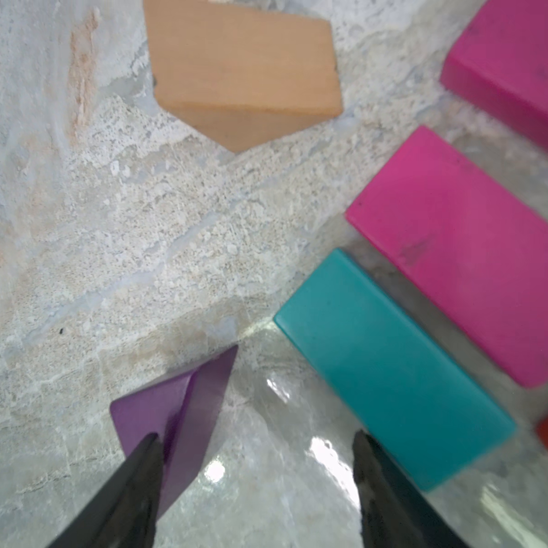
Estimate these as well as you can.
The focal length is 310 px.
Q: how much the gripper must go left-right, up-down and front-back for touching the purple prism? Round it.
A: Should be 0.03 m to the left, 0.01 m up and 0.01 m forward.
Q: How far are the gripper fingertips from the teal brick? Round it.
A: 0.04 m, roughly.
